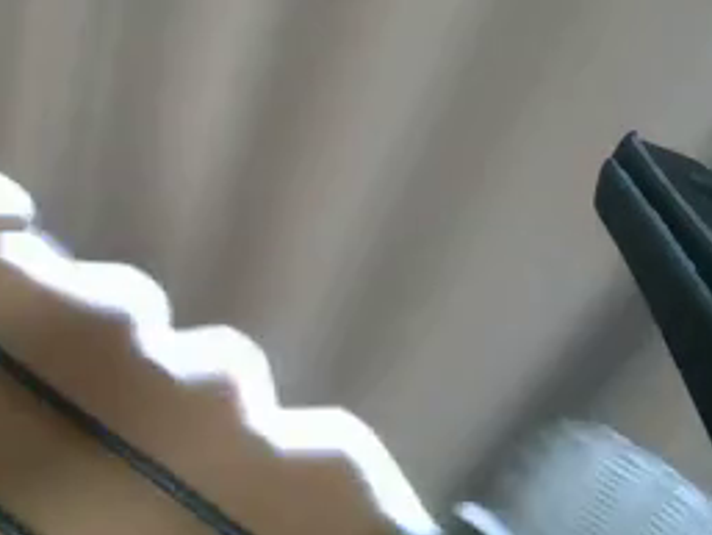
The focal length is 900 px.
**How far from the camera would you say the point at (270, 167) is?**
Roughly 36.9 inches from the viewpoint.

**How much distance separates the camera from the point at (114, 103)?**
About 37.7 inches.

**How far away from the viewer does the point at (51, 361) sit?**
Somewhere near 41.0 inches.

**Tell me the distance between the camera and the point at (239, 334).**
I'd say 44.2 inches.

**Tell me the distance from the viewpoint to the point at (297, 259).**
The camera is 40.4 inches from the point at (297, 259).

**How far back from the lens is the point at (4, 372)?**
Roughly 39.7 inches.

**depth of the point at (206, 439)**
The depth is 41.2 inches.

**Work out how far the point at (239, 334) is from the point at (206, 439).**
My estimate is 5.6 inches.

